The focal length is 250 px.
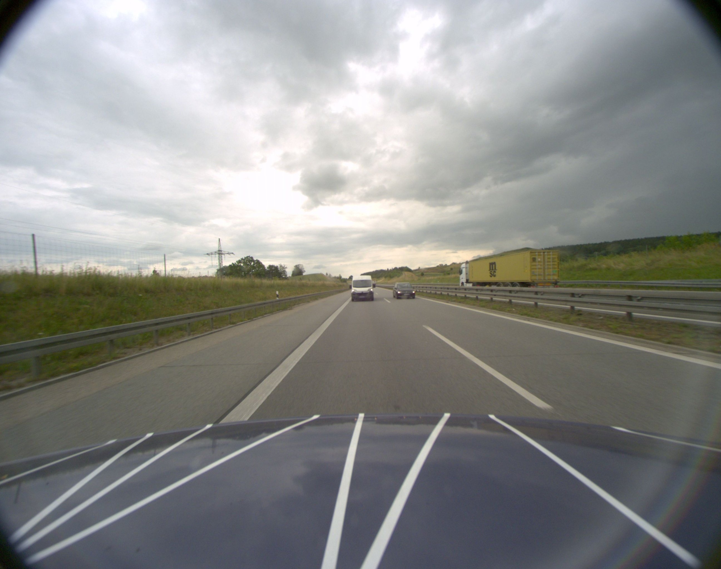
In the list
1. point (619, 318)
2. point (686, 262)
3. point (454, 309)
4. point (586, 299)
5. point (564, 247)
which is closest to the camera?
point (619, 318)

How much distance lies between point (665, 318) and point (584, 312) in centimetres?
386

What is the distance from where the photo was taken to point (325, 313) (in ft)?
48.7

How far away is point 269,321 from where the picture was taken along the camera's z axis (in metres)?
12.8

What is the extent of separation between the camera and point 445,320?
35.2 ft

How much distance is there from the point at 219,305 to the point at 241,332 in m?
4.90

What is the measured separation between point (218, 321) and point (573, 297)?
573 inches

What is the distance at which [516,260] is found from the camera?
23.0m

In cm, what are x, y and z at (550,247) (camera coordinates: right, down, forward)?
(1390, -290, 1872)

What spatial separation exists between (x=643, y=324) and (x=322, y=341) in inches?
370

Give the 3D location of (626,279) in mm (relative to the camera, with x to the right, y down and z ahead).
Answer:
(24706, -711, 23601)

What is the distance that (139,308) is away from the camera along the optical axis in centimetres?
924

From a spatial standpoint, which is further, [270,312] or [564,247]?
[564,247]

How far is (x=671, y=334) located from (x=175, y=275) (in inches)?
785

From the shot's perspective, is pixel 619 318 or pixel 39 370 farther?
pixel 619 318

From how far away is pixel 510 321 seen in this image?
395 inches

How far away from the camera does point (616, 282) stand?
2273 cm

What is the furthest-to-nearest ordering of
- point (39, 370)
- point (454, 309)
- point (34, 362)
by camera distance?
point (454, 309), point (39, 370), point (34, 362)

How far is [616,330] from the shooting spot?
23.6ft

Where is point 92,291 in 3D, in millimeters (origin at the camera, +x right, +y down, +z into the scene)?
(-9247, 132, 8685)

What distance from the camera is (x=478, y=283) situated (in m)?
30.8

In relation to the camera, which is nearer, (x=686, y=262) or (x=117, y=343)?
(x=117, y=343)

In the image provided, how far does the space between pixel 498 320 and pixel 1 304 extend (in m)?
15.2
